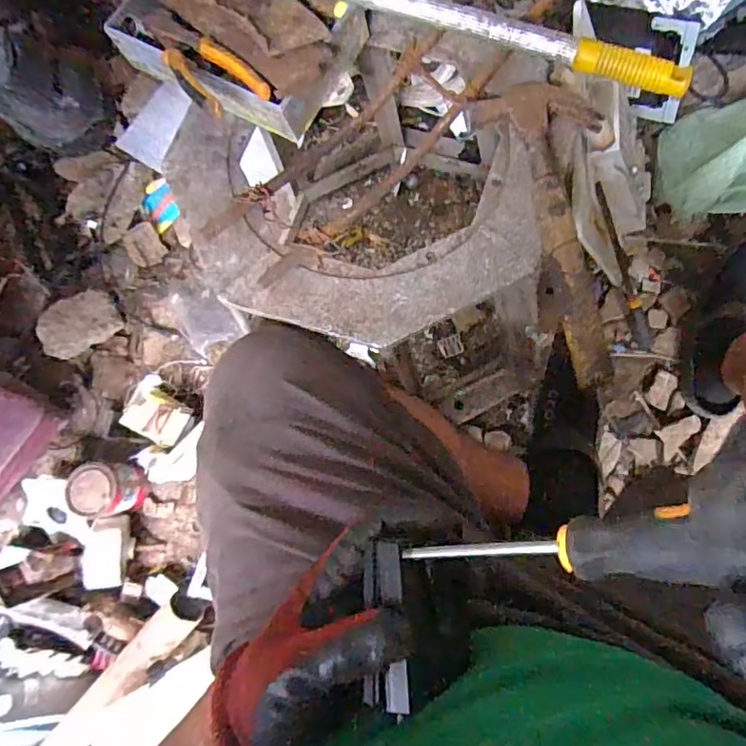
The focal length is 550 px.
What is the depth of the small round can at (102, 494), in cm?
75.2
